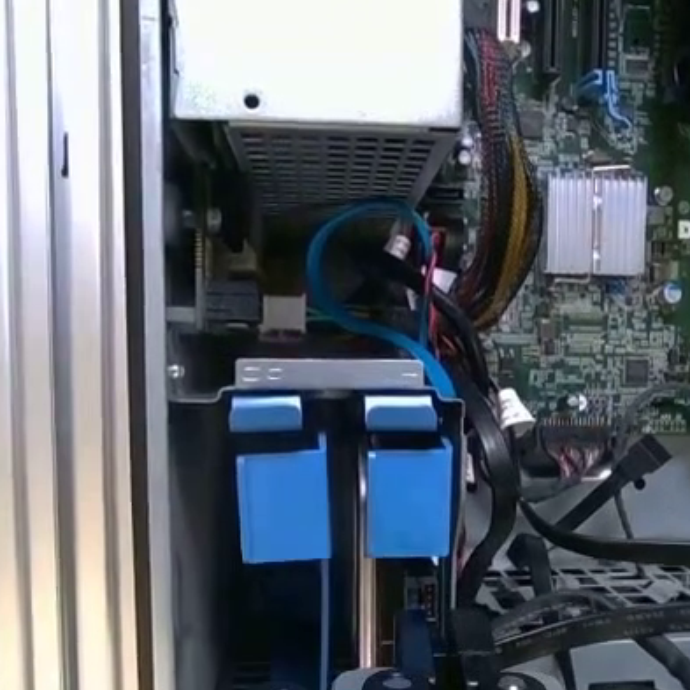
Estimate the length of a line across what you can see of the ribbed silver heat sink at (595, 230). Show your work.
True span ≈ 4.4 cm
Opposite edges: (594, 275), (597, 171)
Span in the image = √((597 − 594)² + (275 − 171)²) = 104 px
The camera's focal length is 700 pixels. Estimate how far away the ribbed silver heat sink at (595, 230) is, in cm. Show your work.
Depth = focal length × true span ÷ span in the image = 700 × 4.4 ÷ 104 = 29.6 cm
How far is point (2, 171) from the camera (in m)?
0.296
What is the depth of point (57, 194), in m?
0.299
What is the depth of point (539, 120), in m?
0.294
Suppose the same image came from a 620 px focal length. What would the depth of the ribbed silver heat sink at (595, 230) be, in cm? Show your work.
Depth = focal length × true span ÷ span in the image = 620 × 4.4 ÷ 104 = 26.2 cm
